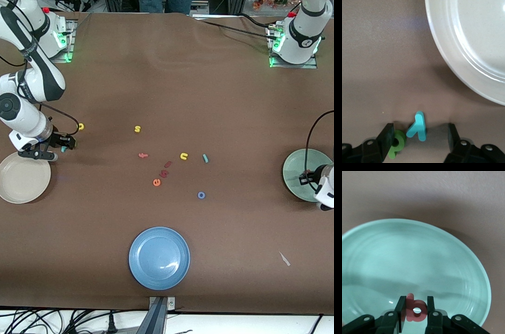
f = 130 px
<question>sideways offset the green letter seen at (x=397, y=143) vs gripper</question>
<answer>2.9 cm to the left</answer>
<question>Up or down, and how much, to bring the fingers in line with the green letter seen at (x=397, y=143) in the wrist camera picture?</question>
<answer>1.4 cm down</answer>
